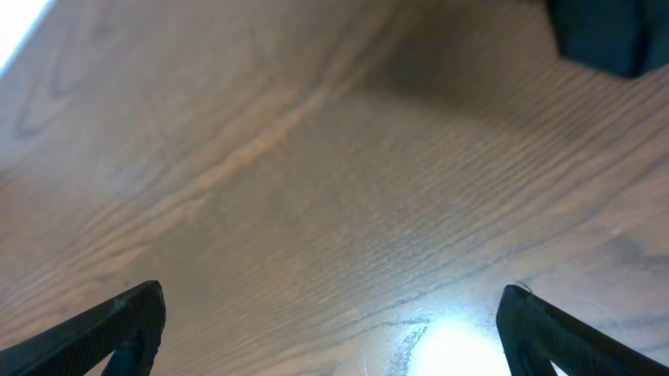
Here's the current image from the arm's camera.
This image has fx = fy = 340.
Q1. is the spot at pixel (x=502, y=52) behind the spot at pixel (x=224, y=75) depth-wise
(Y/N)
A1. N.

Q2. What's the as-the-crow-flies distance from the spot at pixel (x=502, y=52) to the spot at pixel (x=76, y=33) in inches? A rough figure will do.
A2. 18 inches.

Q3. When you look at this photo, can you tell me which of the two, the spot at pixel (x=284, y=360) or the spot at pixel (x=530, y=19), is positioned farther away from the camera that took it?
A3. The spot at pixel (x=284, y=360).

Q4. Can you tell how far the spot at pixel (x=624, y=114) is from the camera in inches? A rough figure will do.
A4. 8 inches.

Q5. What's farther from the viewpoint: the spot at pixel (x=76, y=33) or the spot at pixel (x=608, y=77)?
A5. The spot at pixel (x=76, y=33).

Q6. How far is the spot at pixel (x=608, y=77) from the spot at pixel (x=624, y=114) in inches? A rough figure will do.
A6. 1 inch.

